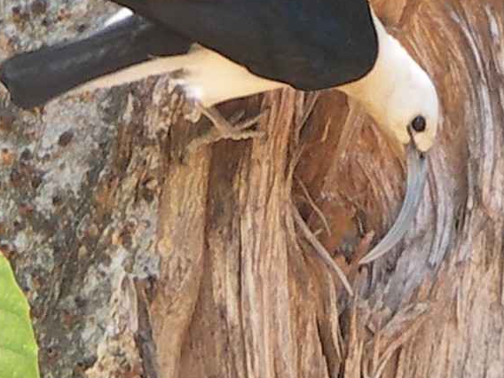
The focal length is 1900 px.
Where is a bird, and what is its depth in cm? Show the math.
Location: (245, 39)
Endpoints: (9, 59), (430, 81)
Size in pixels = √((430 − 9)² + (81 − 59)²) = 422 px
Actual size ≈ 21.3 cm
Depth = focal length × actual size / size in pixels = 1900 × 21.3 / 422 = 95.9 cm
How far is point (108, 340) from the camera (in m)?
0.86
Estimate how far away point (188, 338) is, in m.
0.90
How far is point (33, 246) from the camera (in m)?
0.89
